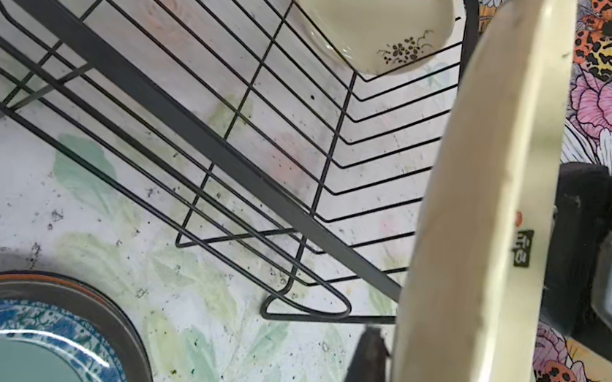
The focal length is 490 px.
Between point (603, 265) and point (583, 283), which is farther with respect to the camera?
point (583, 283)

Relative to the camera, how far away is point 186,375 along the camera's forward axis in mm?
367

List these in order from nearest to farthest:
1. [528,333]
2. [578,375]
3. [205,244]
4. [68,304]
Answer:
[528,333] < [68,304] < [205,244] < [578,375]

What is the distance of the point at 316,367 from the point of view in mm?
442

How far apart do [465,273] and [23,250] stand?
29.9cm

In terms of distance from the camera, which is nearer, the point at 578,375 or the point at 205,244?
the point at 205,244

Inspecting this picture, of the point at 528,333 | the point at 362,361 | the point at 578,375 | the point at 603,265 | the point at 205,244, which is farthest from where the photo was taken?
the point at 578,375

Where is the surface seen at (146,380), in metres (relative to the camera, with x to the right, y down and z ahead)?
(-0.081, 0.091, 0.320)

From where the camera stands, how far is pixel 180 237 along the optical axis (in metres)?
0.374

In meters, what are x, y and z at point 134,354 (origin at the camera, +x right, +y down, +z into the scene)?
(-0.088, 0.078, 0.319)

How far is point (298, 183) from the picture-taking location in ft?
1.497

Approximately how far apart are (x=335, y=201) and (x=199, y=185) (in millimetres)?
142

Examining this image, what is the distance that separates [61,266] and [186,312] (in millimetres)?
83

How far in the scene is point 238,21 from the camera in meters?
0.433

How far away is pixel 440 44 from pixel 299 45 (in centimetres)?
13.9

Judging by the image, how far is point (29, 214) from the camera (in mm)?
315

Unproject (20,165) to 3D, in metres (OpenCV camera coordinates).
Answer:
(-0.152, -0.018, 0.314)

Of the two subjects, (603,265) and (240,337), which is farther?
(240,337)

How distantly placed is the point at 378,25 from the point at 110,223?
0.278 metres

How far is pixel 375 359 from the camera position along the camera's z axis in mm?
89

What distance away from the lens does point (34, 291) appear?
0.959 feet

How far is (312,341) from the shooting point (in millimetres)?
445

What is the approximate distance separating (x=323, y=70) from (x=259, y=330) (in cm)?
23.3
